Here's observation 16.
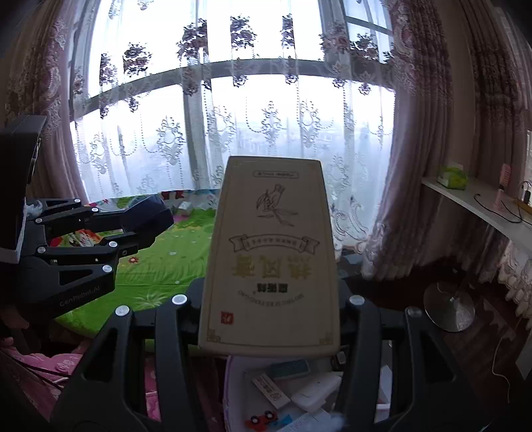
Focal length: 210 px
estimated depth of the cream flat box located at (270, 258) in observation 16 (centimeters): 7.9
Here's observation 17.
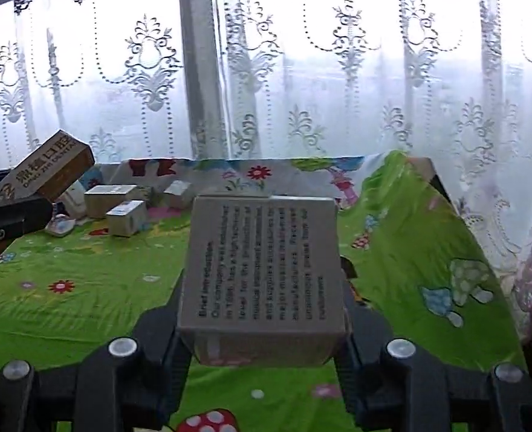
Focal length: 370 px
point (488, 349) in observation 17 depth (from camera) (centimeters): 28.0
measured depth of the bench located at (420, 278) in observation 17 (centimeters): 38.1
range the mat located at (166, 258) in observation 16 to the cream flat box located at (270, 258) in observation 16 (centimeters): 50.4
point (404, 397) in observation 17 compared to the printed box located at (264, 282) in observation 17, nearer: point (404, 397) in observation 17
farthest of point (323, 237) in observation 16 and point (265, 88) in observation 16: point (265, 88) in observation 16
